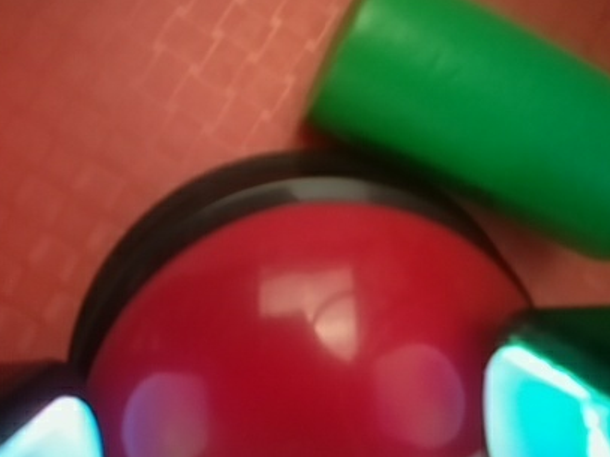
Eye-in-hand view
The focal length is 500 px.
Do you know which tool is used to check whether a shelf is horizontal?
A spirit level
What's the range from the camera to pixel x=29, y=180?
about 9 cm
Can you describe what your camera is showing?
I see a shiny red dome with a black rim next to a green cylinder on a reddish textured surface, with glowing blue-green fingertips at the lower corners.
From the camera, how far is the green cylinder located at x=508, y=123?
about 7 cm
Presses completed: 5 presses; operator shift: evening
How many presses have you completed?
I have completed 5 presses.
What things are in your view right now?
Red dome with black rim, green cylinder, reddish surface, gripper fingertips
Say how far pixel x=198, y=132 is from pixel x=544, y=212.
about 6 cm
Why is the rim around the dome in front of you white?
The rim around the dome is black, not white.
